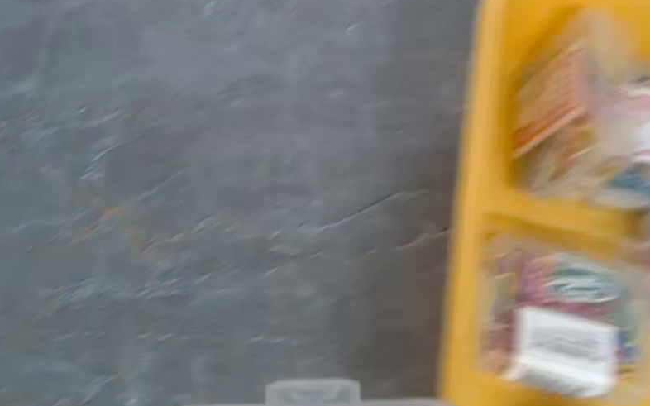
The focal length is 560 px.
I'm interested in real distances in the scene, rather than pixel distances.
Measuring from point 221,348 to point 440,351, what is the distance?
0.096 meters

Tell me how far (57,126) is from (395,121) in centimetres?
17.1

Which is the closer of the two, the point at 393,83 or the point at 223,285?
the point at 223,285

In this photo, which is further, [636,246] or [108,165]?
[108,165]

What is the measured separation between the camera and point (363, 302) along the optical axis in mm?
250

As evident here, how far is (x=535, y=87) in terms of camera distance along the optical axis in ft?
0.853

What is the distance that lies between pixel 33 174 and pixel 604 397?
10.68 inches

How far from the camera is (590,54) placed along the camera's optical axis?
0.237 meters

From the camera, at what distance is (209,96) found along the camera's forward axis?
0.287 m

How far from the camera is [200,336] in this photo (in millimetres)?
243

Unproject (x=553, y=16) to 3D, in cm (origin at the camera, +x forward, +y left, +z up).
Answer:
(25.2, -10.3, 7.9)

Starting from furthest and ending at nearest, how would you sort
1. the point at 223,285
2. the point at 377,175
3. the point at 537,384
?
the point at 377,175
the point at 223,285
the point at 537,384

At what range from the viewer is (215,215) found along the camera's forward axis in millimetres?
264

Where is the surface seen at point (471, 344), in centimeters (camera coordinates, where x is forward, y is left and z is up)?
(17.2, -4.5, -4.1)

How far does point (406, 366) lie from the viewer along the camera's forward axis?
9.47 inches

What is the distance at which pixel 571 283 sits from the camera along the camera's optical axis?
22.9 centimetres

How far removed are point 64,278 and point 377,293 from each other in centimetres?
14.2

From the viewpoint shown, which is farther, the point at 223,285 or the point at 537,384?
the point at 223,285

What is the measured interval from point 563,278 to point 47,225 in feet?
0.759

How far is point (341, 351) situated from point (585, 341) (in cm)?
9.8

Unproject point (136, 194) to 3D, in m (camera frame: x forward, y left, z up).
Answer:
(0.266, 0.091, 0.004)

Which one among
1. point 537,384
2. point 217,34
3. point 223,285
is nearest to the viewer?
point 537,384

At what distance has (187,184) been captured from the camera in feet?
0.882
